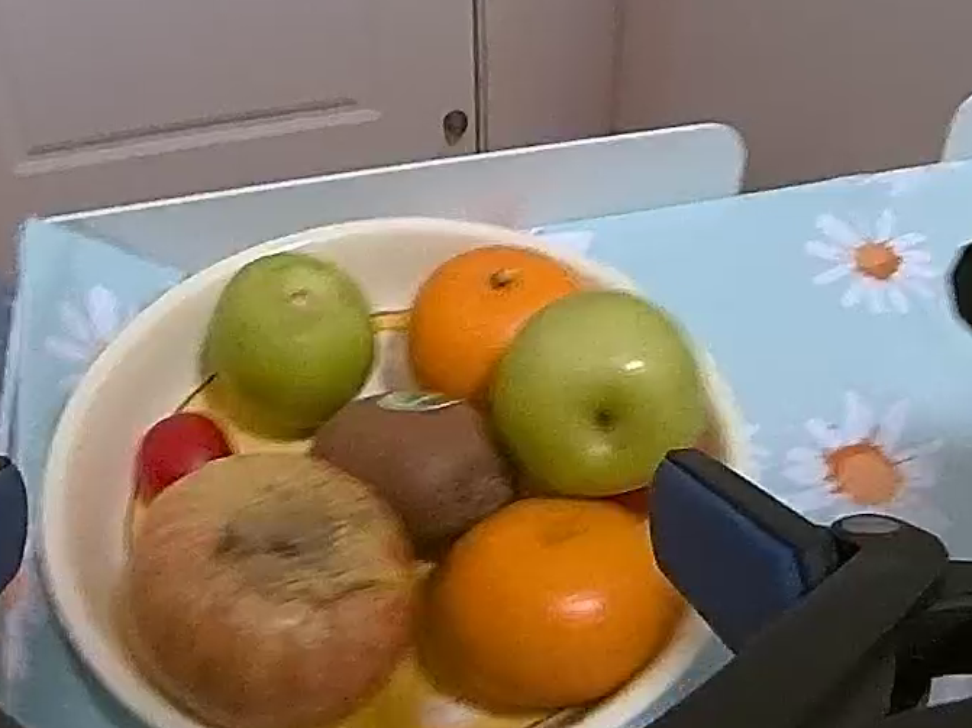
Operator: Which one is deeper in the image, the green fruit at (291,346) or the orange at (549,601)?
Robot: the green fruit
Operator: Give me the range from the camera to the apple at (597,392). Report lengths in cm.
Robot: 25.8 cm
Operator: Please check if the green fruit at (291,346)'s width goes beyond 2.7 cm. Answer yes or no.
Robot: yes
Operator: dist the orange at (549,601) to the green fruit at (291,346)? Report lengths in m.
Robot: 0.113 m
